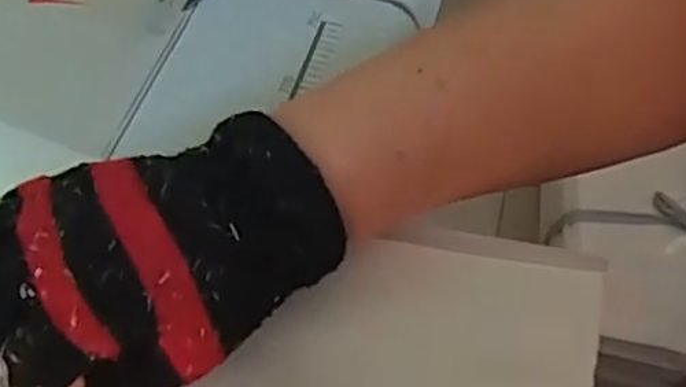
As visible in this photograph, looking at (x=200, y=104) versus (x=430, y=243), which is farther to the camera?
(x=200, y=104)

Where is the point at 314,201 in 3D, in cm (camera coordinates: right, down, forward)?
(-1.0, 0.3, 28.9)

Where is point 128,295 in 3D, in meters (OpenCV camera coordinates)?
(-0.068, 0.032, 0.253)

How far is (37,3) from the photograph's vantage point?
431 mm

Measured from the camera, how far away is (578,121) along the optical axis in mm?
343

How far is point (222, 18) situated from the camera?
1.400 feet

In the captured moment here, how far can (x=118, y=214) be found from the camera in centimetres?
26.5

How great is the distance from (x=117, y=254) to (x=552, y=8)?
0.201 m

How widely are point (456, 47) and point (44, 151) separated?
18.3cm

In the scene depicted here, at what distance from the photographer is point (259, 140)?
0.297 meters

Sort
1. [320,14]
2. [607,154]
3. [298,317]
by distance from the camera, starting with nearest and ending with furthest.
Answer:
1. [298,317]
2. [607,154]
3. [320,14]

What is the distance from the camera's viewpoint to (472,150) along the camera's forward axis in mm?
323

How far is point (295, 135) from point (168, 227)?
6.0cm

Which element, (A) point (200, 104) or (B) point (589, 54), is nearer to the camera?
(B) point (589, 54)

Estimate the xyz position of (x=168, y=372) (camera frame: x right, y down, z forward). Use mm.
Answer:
(-60, 61, 274)

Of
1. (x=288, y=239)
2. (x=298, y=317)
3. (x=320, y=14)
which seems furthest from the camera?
(x=320, y=14)

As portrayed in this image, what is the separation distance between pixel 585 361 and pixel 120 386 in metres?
0.160

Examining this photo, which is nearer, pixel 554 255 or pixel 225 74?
pixel 554 255

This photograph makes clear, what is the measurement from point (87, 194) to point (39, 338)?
0.050 m

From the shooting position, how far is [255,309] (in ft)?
0.931

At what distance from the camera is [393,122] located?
0.304 meters

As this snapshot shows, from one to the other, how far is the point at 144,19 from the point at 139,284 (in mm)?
215

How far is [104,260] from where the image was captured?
0.829 ft
